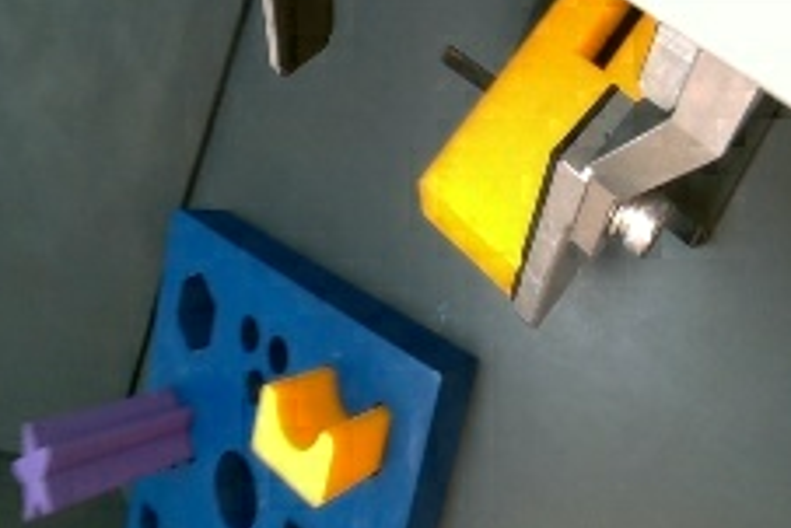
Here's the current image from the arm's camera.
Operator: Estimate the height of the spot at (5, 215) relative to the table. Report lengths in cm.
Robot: Its height is 10.1 cm.
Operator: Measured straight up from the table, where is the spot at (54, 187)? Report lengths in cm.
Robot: It's 7.9 cm up.
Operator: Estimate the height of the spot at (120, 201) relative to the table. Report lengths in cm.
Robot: It's 4.1 cm up.
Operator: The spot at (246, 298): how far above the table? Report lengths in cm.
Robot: It's 5.0 cm up.
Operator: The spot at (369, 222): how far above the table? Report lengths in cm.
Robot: It's 0.0 cm up.
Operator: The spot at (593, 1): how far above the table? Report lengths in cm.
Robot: Its height is 5.4 cm.
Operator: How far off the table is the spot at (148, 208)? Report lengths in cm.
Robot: It's 2.4 cm up.
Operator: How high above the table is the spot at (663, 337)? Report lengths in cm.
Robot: It's 0.0 cm up.
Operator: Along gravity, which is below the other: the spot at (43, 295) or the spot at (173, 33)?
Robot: It's the spot at (173, 33).
